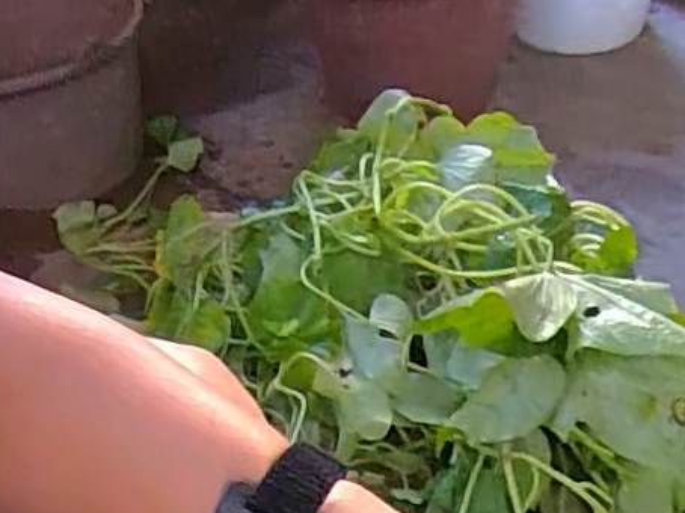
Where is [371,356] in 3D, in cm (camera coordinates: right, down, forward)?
(2.2, 7.6, 65.9)

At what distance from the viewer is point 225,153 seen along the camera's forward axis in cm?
128.2

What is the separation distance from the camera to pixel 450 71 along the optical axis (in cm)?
127.5

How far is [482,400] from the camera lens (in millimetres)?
620

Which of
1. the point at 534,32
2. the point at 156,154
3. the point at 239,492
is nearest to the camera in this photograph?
the point at 239,492

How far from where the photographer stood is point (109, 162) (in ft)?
3.79

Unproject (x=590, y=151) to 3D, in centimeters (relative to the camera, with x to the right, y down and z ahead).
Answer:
(32.6, -13.7, 118.4)

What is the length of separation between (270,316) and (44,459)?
0.37 m

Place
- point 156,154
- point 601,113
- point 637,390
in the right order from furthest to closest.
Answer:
1. point 601,113
2. point 156,154
3. point 637,390

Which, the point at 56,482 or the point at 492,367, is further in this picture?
the point at 492,367

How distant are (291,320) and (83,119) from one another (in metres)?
0.55

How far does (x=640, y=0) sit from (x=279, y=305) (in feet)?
3.33

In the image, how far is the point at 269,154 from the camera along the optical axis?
1249mm

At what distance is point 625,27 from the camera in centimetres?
148.3

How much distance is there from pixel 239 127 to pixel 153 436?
1.01m

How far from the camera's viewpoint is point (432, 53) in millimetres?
1237

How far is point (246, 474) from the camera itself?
289 millimetres

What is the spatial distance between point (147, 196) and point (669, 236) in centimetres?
65.6

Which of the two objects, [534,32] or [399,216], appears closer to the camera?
[399,216]

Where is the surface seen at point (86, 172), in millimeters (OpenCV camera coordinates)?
(-335, -110, 1130)

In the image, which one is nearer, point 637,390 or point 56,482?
point 56,482

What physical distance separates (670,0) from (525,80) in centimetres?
31.5

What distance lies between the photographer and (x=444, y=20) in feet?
3.83
